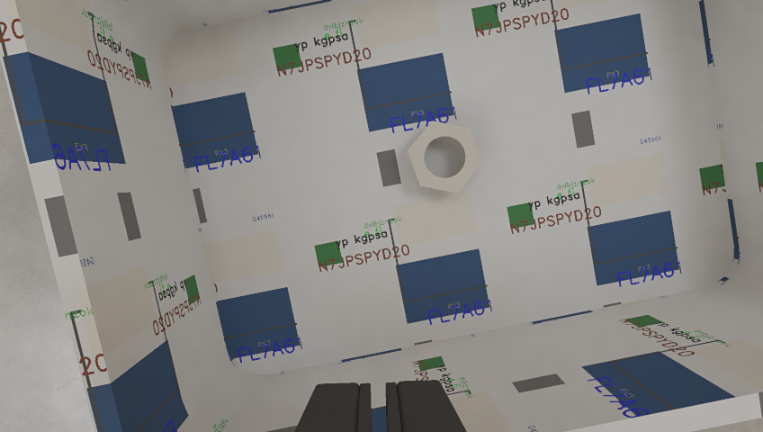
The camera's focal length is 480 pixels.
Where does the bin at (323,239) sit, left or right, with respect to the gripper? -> left
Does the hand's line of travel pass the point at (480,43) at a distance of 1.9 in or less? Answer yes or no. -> no
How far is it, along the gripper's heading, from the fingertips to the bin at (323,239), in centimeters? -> approx. 10.7 cm
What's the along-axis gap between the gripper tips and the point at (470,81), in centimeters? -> approx. 10.8 cm
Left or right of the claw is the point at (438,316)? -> right
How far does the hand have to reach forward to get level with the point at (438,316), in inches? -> approx. 4.2 in
